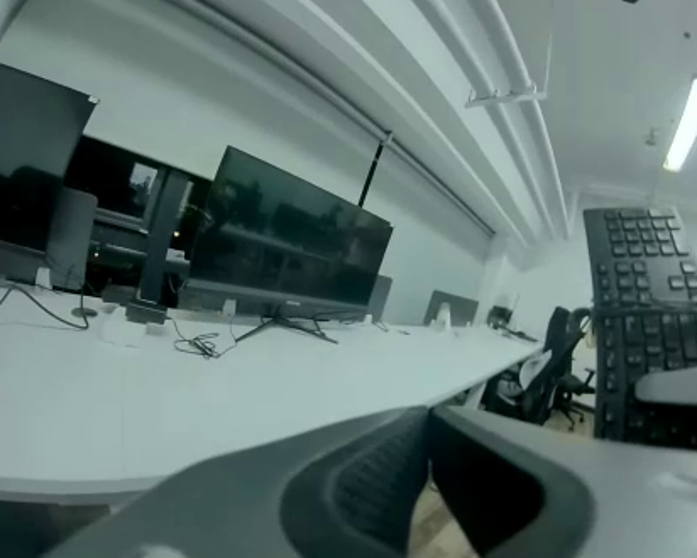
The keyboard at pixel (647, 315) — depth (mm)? Approximately 138mm.
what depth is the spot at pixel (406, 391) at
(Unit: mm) Approximately 645mm.
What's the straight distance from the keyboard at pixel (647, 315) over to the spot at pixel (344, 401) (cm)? Approximately 55.7cm.
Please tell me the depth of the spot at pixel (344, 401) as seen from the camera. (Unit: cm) Approximately 54.3cm.
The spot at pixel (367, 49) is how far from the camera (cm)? Approximately 95.7cm.
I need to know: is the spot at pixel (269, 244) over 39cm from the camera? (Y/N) Y.
